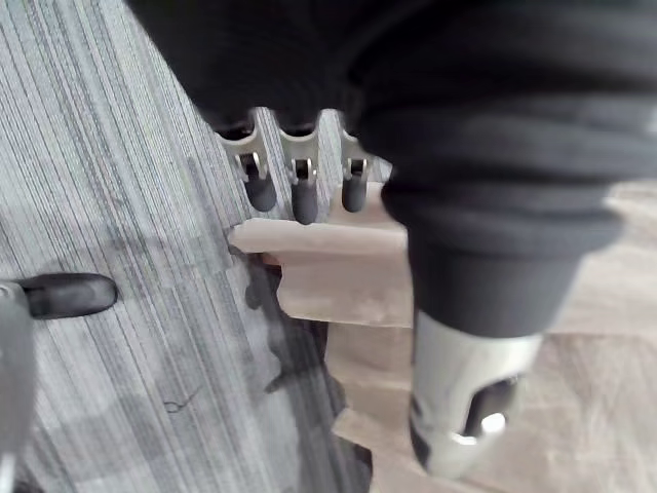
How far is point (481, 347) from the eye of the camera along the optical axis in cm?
6.6

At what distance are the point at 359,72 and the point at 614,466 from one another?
1.068 ft

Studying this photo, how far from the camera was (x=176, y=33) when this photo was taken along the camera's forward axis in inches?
2.46

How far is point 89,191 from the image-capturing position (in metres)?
0.496

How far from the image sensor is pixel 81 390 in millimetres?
510

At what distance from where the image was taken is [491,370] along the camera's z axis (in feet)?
0.226

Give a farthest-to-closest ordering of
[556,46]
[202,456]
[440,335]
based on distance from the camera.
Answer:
[202,456], [440,335], [556,46]

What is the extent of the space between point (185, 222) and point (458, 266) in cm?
59.7

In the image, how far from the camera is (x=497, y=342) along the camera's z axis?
0.065m

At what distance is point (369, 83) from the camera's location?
58 mm

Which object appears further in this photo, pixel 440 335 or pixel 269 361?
pixel 269 361

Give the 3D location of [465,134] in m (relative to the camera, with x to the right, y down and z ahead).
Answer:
(0.021, -0.019, 0.050)

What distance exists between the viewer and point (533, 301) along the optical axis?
62mm

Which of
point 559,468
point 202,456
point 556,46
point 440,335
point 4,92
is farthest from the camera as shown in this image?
point 202,456

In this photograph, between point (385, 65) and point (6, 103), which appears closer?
point (385, 65)

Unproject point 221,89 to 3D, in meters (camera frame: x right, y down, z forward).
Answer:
(-0.028, -0.040, 0.075)

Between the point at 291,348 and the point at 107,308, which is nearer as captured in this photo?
the point at 107,308

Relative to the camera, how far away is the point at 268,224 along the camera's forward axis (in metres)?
0.495

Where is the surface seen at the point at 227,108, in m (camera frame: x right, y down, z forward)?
(-0.029, -0.039, 0.083)

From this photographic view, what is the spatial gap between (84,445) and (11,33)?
64.0 cm

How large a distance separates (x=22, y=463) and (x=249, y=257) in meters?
0.477

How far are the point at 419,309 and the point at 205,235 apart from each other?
0.587 meters

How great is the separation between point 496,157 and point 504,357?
43 mm
